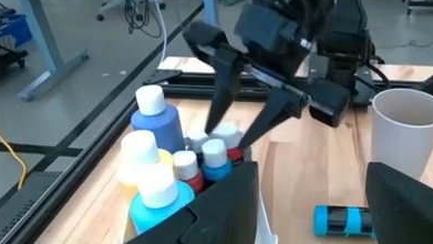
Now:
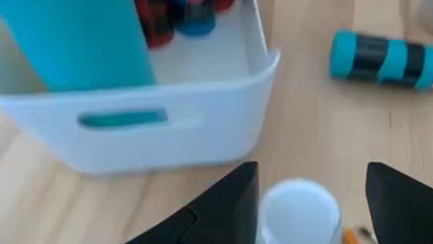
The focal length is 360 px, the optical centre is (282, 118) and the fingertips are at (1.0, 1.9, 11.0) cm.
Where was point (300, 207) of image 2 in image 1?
out of view
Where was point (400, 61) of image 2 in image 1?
[357, 223]
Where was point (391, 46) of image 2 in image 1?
[349, 214]
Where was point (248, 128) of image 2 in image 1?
out of view
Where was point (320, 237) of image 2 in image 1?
out of view
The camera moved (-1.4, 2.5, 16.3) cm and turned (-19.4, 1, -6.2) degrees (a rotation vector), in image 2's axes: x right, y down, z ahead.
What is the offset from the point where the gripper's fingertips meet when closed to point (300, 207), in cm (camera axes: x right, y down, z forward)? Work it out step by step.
Same point in image 1: out of view, so can't triangulate
Estimated depth: about 11.3 cm
Right of the camera = (x - centre x) * depth / focal length = (300 - 282) * 11.3 / 360 = 0.6 cm
Down from the camera = (y - centre y) * depth / focal length = (207 - 118) * 11.3 / 360 = 2.8 cm
From the fingertips = (right, down, depth) - fingertips = (0.6, 2.8, 11.3) - (1.0, 1.9, 11.0) = (-0.4, 0.9, 0.3) cm
Between the fingers? yes
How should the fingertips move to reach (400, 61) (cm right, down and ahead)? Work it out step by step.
Same point in image 1: (357, 223)
Lens distortion: small
Corrected for the turn = (357, 223) rotated by (19.4, -1, 6.2) degrees = (343, 105)
Parallax in x = 343 - 400 = -57 px
Pixels from centre = 343 - 282 = 61 px
Depth = (focal length * move right - pixels from centre * move ahead) / parallax = (360 * (-1.4) - 61 * 16.3) / (-57) = (-504 - 994.3) / (-57) = -1498.3 / (-57) = 26.3 cm
Right of the camera = (x - centre x) * depth / focal length = (400 - 282) * 26.3 / 360 = 8.6 cm
Down from the camera = (y - centre y) * depth / focal length = (61 - 118) * 26.3 / 360 = -4.2 cm
From the fingertips = (right, down, depth) - fingertips = (8.6, -4.2, 26.3) - (1.0, 1.9, 11.0) = (7.6, -6.1, 15.3) cm
Between the fingers? no
